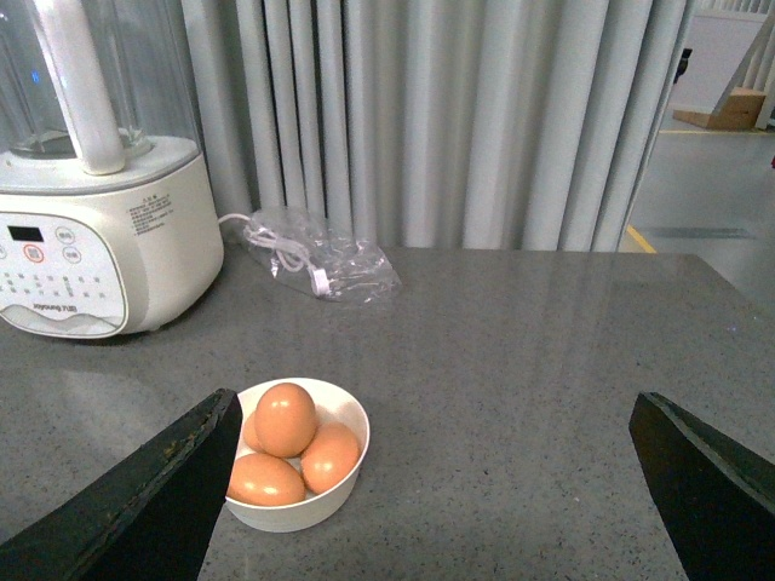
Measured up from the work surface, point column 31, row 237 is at 5.3 inches.
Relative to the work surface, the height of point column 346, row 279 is 0.8 inches.
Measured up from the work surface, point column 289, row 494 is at 1.2 inches.
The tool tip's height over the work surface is 9.0 inches.
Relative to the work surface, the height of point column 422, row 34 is 11.3 inches.
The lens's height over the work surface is 11.7 inches.
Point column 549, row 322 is 0.0 inches above the work surface.
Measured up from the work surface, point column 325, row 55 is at 10.4 inches.
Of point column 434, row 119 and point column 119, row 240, point column 119, row 240 is lower.
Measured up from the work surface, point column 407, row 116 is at 7.4 inches.
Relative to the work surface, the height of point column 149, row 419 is 0.0 inches.
